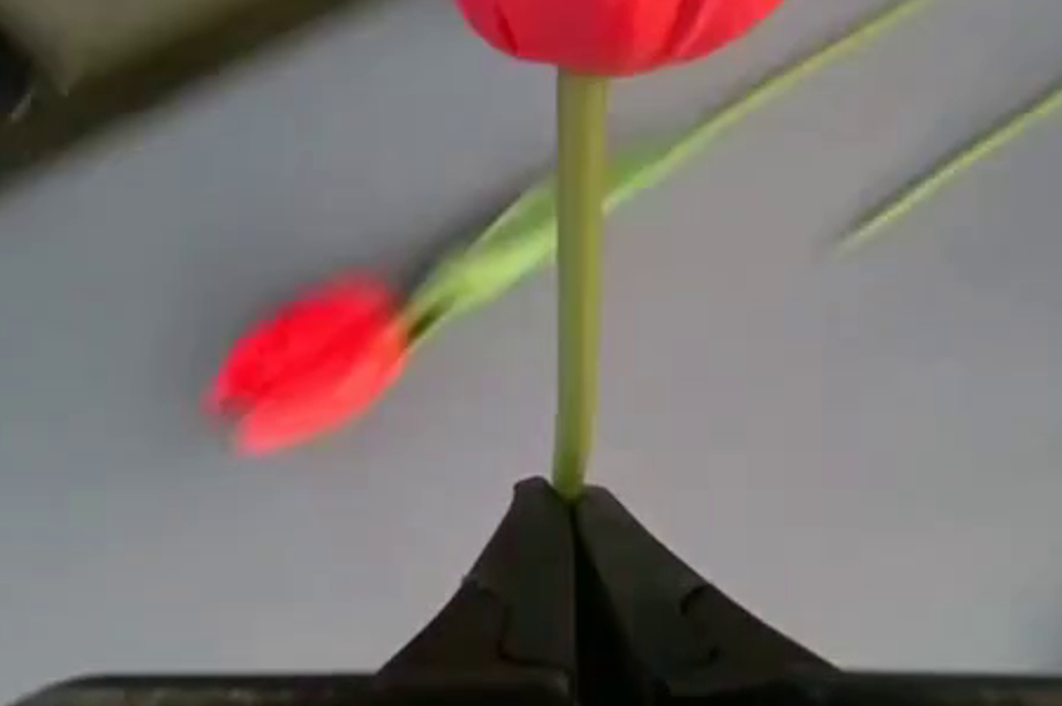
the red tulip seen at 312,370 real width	3.3 centimetres
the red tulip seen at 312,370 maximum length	5.1 centimetres
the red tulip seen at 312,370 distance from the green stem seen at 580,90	12.7 centimetres
